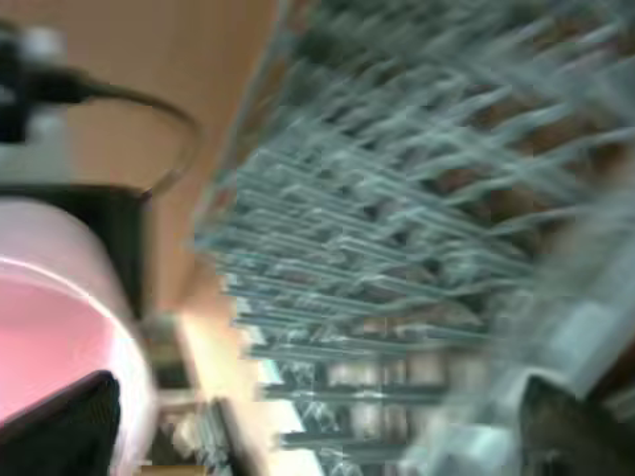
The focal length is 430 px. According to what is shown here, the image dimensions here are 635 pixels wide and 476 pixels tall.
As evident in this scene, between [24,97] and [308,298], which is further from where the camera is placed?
[308,298]

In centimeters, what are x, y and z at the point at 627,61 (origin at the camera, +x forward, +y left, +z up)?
(26.4, -19.3, 11.0)

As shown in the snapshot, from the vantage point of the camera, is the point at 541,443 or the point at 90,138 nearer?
the point at 541,443

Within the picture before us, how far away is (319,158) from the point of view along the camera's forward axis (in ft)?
1.73

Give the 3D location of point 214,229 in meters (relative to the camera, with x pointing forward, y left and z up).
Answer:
(0.652, 0.155, 0.013)

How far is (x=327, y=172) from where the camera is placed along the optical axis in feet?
1.67

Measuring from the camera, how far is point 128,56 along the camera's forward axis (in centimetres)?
67.3

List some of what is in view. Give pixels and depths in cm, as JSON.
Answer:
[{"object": "rack", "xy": [429, 238], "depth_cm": 36.3}]

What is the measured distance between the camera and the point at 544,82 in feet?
1.01

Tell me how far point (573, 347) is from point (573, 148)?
0.14 m

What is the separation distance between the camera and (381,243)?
41.3cm

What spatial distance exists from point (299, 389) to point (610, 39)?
1.202 feet

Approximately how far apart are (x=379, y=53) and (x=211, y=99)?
0.38 metres

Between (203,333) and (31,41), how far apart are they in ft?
2.17

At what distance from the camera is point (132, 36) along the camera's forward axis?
26.15 inches

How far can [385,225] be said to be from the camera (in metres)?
0.41

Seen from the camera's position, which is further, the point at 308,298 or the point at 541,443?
the point at 308,298

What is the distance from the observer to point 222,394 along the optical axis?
65.3cm
